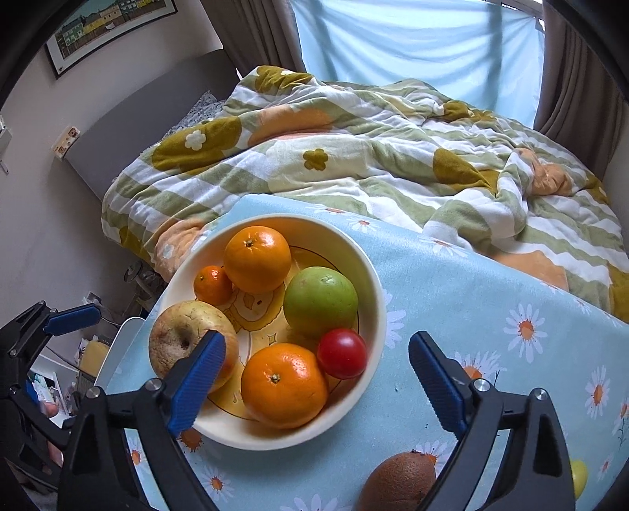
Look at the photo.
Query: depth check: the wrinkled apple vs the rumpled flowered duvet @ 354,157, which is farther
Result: rumpled flowered duvet
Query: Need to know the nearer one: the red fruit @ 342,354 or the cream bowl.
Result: red fruit
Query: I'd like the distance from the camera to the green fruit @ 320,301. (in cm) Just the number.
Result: 15.1
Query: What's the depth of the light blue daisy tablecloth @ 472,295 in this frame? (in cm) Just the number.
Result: 17.8
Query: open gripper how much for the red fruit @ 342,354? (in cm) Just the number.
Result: 3.1
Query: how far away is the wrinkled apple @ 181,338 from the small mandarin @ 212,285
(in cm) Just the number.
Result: 6.2
